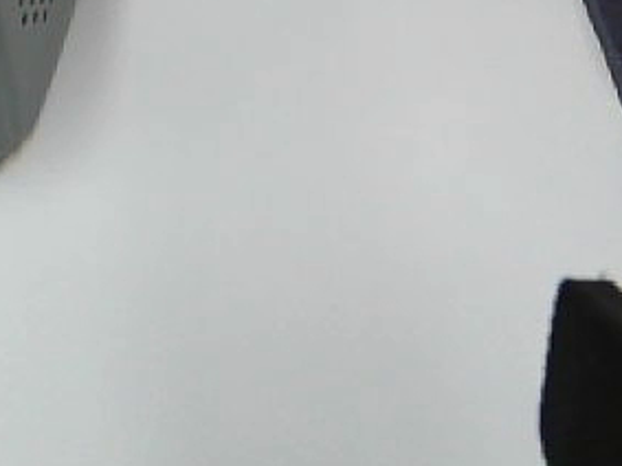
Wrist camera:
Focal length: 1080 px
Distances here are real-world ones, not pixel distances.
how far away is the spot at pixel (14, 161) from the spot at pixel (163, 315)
around 93 mm
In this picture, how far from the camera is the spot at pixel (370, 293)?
around 410 mm
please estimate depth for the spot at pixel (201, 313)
around 402 mm
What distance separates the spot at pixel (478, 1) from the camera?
around 492 mm
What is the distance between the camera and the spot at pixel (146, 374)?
around 389 mm
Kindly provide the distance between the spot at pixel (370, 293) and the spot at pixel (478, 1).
around 161 mm
